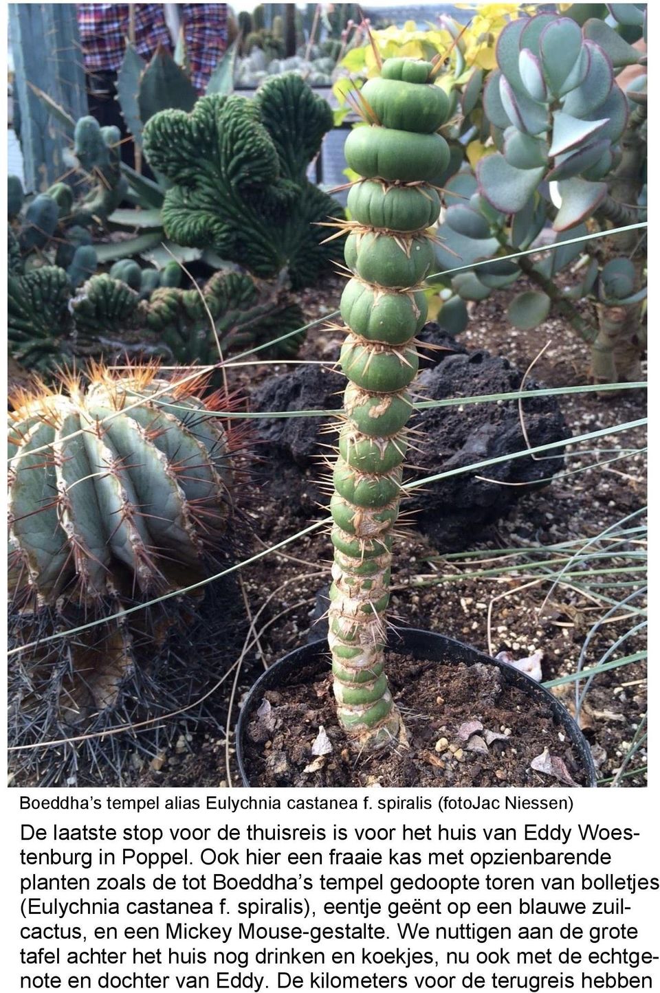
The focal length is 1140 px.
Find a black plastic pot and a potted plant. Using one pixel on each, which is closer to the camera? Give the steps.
Black plastic pot: pixel (417, 649), depth ≈ 60.0 cm
Potted plant: pixel (376, 515), depth ≈ 48.6 cm
Comparison: 48.6 < 60.0
Closer to the camera: potted plant
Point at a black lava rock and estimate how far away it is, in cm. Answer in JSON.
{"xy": [435, 440], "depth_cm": 68.0}
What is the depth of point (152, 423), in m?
0.583
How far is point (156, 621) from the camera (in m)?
0.604
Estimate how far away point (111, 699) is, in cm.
59.9
